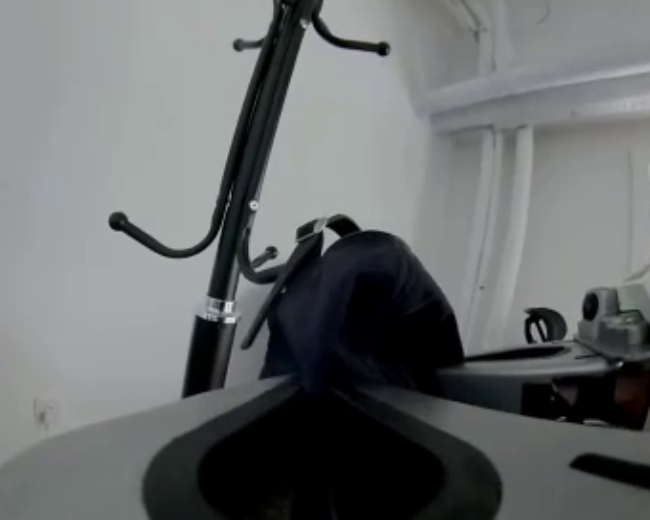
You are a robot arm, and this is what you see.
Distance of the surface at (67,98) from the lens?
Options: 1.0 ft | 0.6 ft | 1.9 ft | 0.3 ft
1.9 ft
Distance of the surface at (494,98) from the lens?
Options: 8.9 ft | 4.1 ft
4.1 ft
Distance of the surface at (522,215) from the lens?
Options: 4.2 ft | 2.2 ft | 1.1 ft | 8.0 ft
4.2 ft
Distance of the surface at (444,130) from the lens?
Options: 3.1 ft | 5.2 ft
5.2 ft
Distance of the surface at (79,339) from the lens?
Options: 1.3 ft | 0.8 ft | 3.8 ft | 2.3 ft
2.3 ft
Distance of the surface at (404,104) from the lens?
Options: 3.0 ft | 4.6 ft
4.6 ft
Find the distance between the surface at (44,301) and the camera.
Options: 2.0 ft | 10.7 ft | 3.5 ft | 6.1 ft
2.0 ft
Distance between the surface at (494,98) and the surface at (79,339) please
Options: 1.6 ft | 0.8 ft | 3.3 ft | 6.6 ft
6.6 ft
